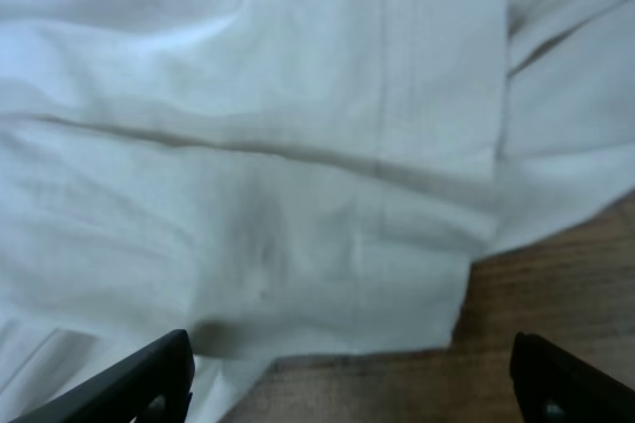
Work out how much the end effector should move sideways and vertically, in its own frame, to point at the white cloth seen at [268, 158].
Go 3 centimeters to the left and 4 centimeters up.

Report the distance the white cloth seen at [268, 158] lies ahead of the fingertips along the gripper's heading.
Something like 3 centimeters.

